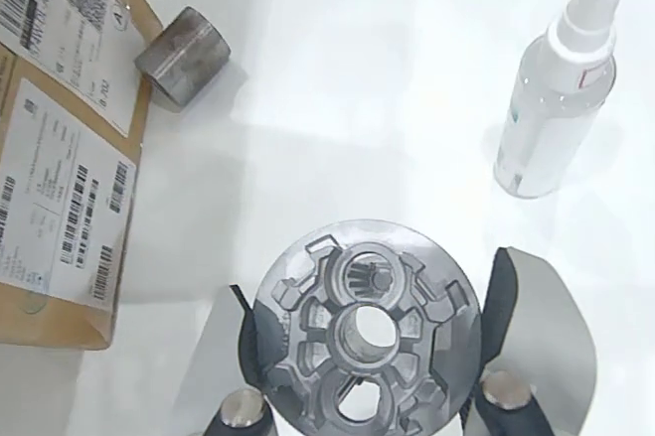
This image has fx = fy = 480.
**How wide should I open the fingers to get around the small metal cylinder, in centimeters?**
5.3 centimeters

**For this image, determine the depth of the small metal cylinder. [centimeters]**
28.8 centimeters

